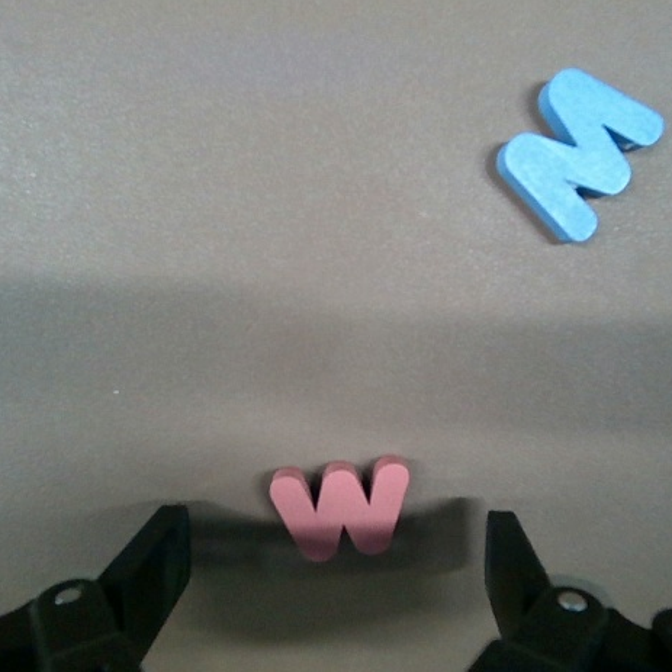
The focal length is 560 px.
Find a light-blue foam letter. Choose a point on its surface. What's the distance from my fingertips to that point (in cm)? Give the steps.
Where the fingertips would meet: at (337, 542), depth ≈ 16.4 cm
Light-blue foam letter: at (598, 124), depth ≈ 14.1 cm
Ahead = object depth - fingertip depth = 14.1 - 16.4 = -2.3 cm
Right of the fingertips ≈ 6.7 cm
Down from the fingertips ≈ -11.4 cm
Total distance = sqrt(ahead^2 + right^2 + down^2) = sqrt((-2.3)^2 + 6.7^2 + (-11.4)^2) = 13.4 cm
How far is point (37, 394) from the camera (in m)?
0.143
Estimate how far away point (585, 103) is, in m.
0.140
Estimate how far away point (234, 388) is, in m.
0.147
